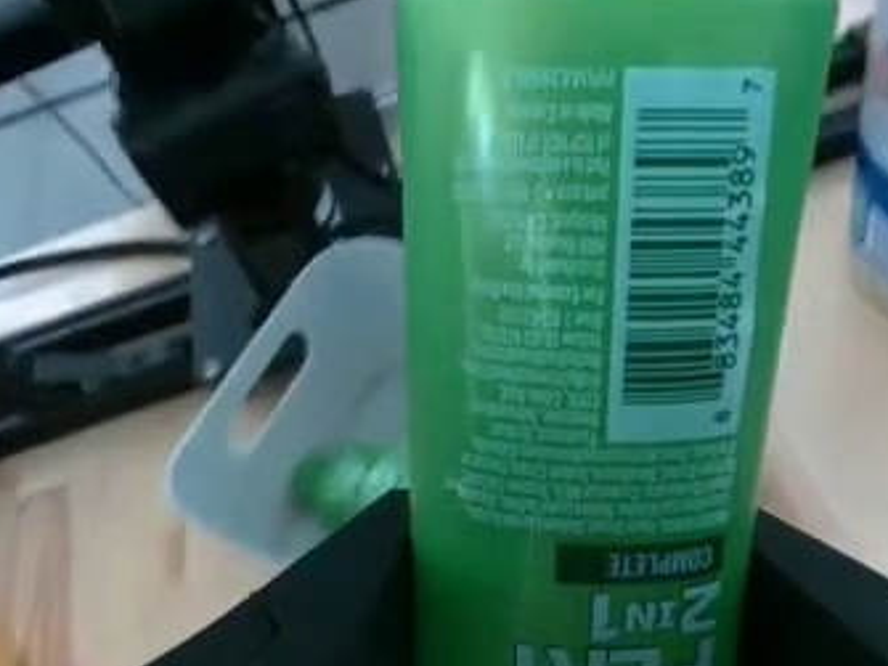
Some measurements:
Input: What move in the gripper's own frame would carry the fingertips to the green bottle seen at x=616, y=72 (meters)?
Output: 0.000 meters to the right, then 0.055 meters up, then 0.022 meters back.
